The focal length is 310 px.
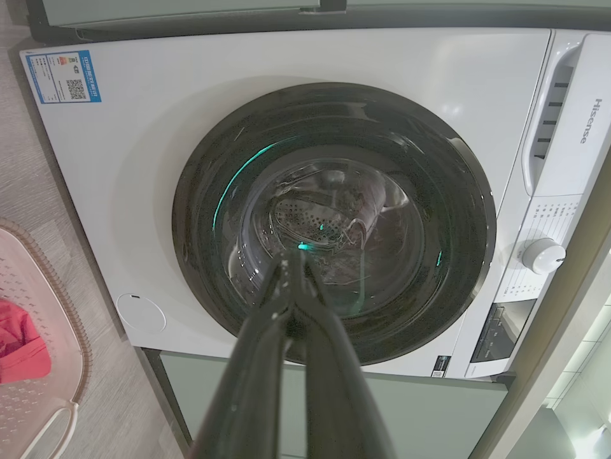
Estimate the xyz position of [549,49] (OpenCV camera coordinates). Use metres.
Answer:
(0.277, -0.204, 0.337)

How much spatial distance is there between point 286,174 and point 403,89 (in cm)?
19.4

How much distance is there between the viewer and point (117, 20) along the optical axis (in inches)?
15.26

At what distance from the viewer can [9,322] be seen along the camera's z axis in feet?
1.252

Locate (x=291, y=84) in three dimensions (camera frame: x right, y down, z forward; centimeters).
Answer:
(-1.8, -18.4, 38.8)

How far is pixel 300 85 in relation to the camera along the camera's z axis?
368mm

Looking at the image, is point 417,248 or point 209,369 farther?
point 209,369

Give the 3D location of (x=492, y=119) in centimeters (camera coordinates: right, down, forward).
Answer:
(23.4, -13.7, 38.3)

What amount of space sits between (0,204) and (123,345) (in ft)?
1.436

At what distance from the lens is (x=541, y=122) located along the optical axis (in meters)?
0.381

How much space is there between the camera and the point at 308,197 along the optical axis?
1.609 feet

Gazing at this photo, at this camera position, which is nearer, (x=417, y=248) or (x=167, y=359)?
(x=417, y=248)

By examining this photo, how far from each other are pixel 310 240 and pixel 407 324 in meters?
0.216

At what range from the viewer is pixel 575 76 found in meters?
0.350

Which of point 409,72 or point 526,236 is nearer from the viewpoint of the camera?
point 409,72

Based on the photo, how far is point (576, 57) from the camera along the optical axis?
0.340 metres

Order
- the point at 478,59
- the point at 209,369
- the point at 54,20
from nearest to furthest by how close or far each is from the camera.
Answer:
the point at 478,59 < the point at 54,20 < the point at 209,369

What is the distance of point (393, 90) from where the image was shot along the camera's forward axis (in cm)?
37.9

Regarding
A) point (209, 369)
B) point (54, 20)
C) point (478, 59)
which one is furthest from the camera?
point (209, 369)

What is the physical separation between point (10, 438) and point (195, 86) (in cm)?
50.1

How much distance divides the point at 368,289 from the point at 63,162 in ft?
1.835

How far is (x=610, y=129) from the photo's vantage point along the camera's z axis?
38.3cm
